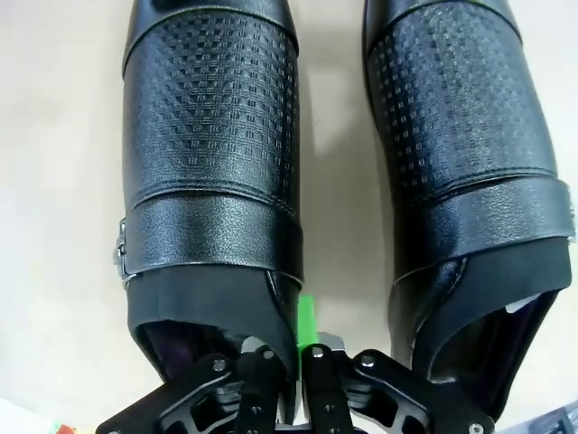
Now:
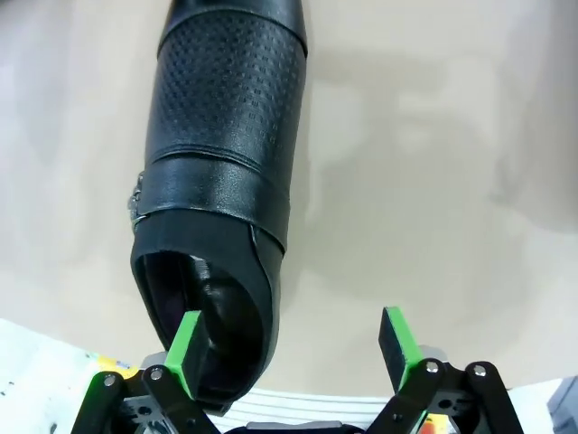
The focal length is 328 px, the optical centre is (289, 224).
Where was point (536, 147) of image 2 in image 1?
hidden
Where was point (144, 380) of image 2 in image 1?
on the gripper
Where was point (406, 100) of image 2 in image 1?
hidden
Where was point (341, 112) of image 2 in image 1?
[99, 279]
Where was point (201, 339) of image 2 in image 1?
on the gripper
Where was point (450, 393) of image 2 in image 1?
on the gripper
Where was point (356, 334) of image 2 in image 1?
hidden
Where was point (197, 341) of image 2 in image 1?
on the gripper
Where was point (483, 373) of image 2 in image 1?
on the gripper
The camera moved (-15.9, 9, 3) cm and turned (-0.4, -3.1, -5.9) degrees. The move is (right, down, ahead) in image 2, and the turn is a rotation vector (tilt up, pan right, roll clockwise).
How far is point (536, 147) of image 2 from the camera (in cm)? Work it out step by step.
Match in image 1: hidden, so can't triangulate
Depth by eye ≈ 17.2 cm
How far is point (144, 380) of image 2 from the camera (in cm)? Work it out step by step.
Match in image 1: it moves with the camera, so can't triangulate
Depth by eye ≈ 9.0 cm
